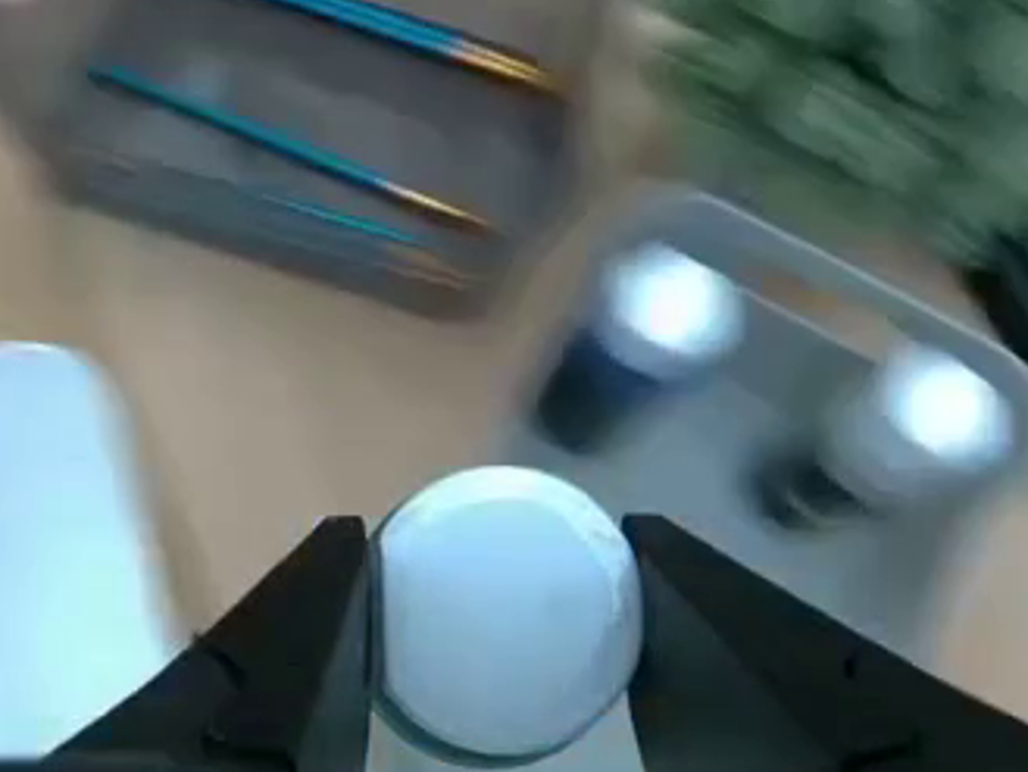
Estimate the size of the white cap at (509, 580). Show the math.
Actual size ≈ 2.6 cm
Opposite edges: (504, 466), (517, 756)
Size in the image = sqrt((517 - 504)^2 + (756 - 466)^2) = 290 px
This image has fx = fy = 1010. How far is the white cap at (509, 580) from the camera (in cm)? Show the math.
Distance from the camera = focal length * actual size / size in the image = 1010 * 2.6 / 290 = 9.1 cm
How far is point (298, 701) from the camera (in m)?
0.065
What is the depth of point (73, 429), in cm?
26.5
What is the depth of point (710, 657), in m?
0.078
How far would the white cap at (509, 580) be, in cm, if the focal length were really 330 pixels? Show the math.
Distance from the camera = focal length * actual size / size in the image = 330 * 2.6 / 290 = 3.0 cm
